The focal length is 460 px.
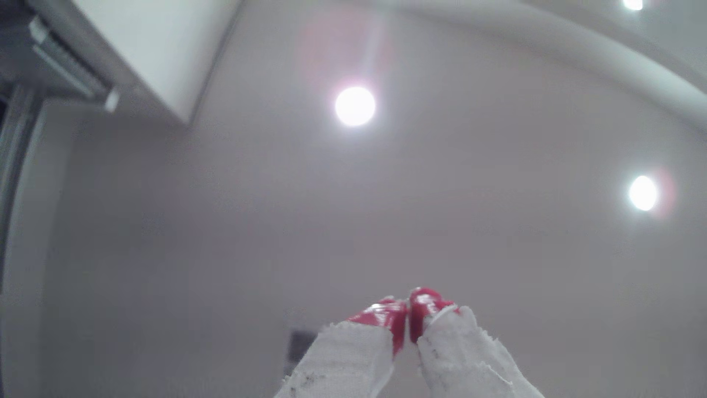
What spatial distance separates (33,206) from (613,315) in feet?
3.45

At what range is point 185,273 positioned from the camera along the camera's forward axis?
62.0 centimetres

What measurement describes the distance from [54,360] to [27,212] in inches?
11.26

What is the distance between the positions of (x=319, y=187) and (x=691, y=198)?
692 millimetres

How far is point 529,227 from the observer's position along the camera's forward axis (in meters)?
0.64

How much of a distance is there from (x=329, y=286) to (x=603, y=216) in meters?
0.44

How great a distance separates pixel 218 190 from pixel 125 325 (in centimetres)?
27.5

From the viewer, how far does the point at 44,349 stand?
59.1 cm

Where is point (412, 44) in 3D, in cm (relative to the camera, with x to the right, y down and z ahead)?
(6.5, -25.9, 67.6)

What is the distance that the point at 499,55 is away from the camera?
681mm

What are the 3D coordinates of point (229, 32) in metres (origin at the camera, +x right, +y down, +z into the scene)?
(-0.231, -0.288, 0.660)

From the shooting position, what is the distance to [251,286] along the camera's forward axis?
2.036ft

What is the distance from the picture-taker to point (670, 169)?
2.190 ft

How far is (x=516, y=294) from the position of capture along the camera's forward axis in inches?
24.78

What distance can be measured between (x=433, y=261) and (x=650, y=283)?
40.3 centimetres

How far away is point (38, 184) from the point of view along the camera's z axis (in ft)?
2.05

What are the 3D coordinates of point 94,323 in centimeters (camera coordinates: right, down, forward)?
(-46.4, 19.3, 60.3)

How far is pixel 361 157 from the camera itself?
0.65m
